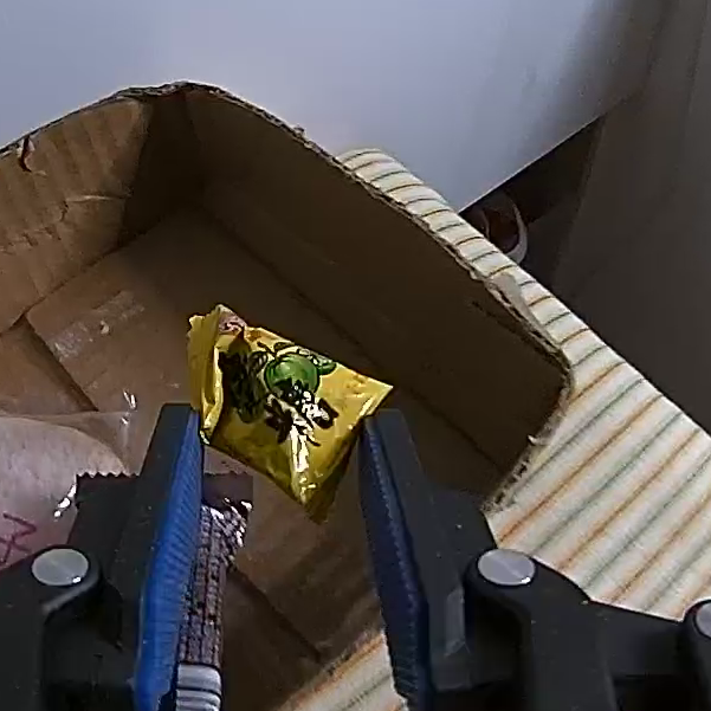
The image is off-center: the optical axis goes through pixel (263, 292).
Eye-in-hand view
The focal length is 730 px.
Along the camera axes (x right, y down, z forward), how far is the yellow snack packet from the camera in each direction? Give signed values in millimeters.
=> (2, 26, 117)
